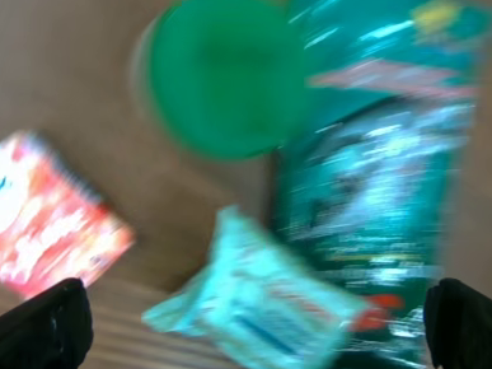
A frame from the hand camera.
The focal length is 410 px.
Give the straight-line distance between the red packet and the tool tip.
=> 140 mm.
